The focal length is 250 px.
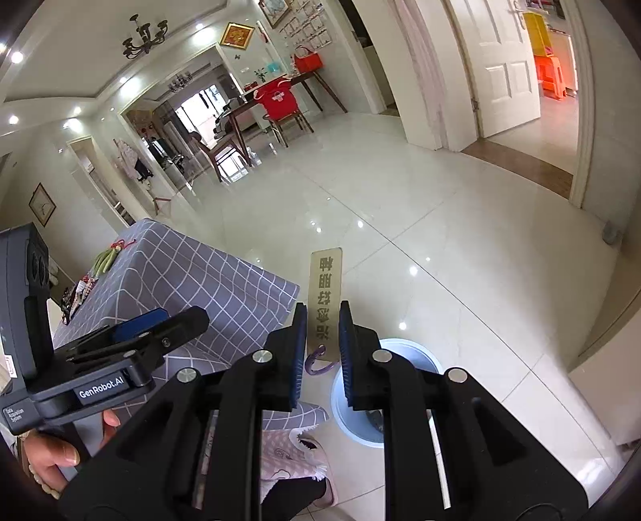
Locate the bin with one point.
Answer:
(360, 425)

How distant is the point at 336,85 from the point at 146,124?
12.879 ft

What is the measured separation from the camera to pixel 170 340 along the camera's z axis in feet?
0.380

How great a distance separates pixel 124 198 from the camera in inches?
124.96

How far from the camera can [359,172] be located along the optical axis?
161.9cm

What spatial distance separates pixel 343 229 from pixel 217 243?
3.445 feet

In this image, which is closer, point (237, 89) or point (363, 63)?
point (363, 63)

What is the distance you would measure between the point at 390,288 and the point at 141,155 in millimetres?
4623

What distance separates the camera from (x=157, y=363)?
3.79 inches

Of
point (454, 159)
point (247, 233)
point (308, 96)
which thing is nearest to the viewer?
point (454, 159)

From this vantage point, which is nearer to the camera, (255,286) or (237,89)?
(255,286)

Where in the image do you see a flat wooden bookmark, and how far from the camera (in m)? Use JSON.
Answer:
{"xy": [325, 296], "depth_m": 0.120}

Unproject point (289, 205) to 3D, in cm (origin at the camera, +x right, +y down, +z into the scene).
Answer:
(-22.9, -28.7, 170.2)

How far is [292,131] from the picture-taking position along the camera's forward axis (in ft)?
10.365

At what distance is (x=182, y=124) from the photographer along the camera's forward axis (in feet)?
13.303

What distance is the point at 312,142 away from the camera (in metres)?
2.536

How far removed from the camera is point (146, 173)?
346.7 centimetres

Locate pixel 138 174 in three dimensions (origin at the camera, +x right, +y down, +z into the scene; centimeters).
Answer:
(-323.5, -127.4, 332.3)

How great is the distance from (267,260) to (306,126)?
94.77 inches
